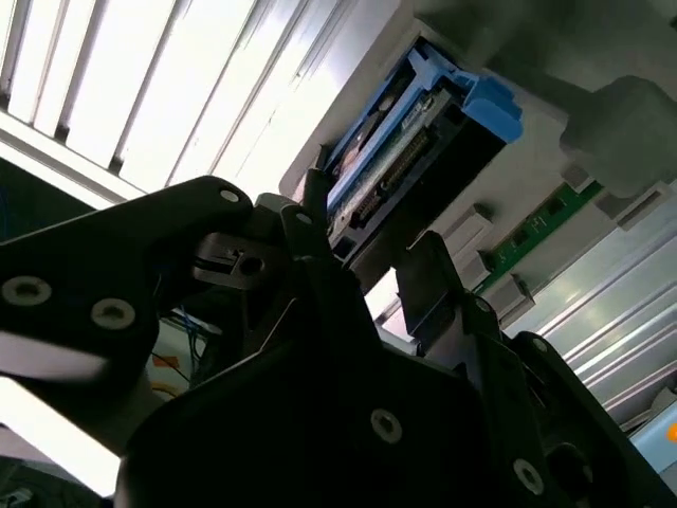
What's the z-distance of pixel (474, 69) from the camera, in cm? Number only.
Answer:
24.5
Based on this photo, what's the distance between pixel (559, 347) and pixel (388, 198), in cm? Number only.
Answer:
30.9
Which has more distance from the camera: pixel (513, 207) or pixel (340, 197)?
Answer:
pixel (513, 207)
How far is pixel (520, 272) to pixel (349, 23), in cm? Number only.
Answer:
21.2
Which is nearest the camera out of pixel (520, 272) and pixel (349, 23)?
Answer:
pixel (349, 23)
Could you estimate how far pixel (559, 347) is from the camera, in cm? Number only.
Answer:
36.3
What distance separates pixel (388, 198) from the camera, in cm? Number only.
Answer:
13.2
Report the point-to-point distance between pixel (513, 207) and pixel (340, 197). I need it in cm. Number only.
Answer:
17.2
